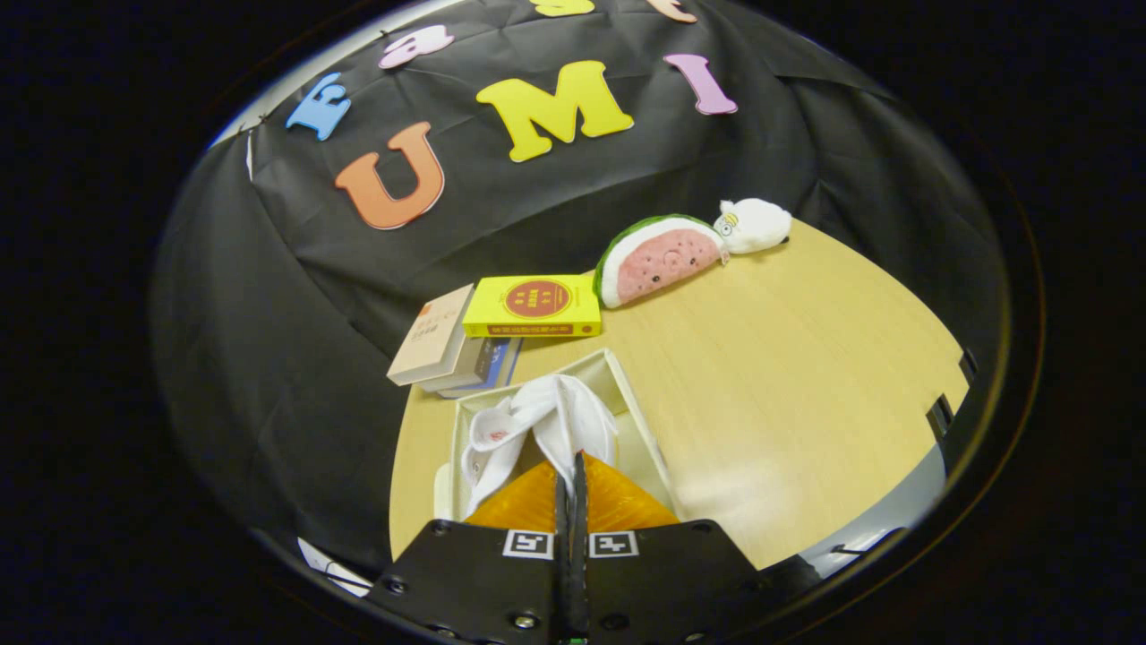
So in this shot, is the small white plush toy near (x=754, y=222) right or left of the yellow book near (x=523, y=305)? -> right
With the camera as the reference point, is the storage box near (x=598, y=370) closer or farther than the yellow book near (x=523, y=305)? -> closer
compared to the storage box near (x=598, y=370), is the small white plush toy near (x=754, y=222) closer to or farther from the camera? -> farther
